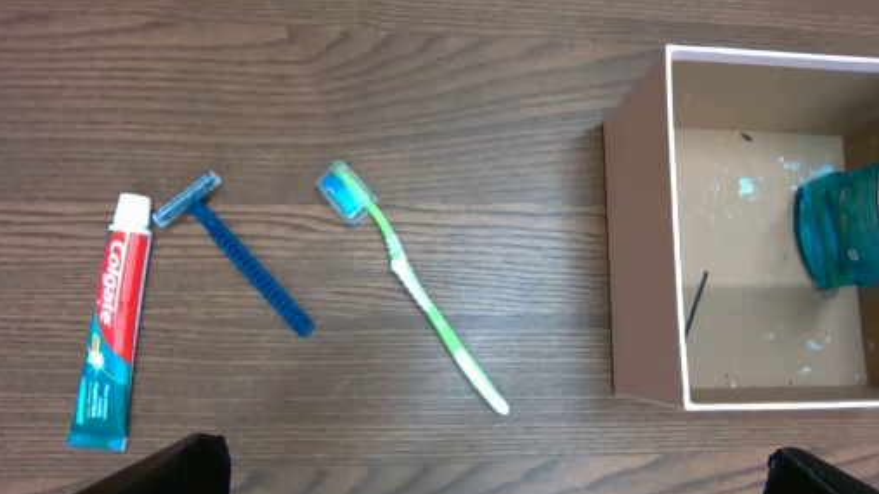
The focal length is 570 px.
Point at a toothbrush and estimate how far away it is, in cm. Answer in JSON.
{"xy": [344, 189], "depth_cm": 34.8}
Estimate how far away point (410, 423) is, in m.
0.344
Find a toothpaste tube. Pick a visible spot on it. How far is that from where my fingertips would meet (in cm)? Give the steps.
Where the fingertips would meet: pixel (488, 467), depth ≈ 9.5 cm
Toothpaste tube: pixel (101, 416), depth ≈ 31.2 cm
Forward = object depth - fingertip depth = 31.2 - 9.5 = 21.7 cm
Right of the fingertips ≈ -21.9 cm
Down from the fingertips ≈ 4.9 cm
Total distance = √(forward² + right² + down²) = √(21.7² + (-21.9)² + 4.9²) = 31.2 cm
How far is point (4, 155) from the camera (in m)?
0.337
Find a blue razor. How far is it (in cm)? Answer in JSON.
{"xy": [189, 200], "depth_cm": 33.2}
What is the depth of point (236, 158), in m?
0.354
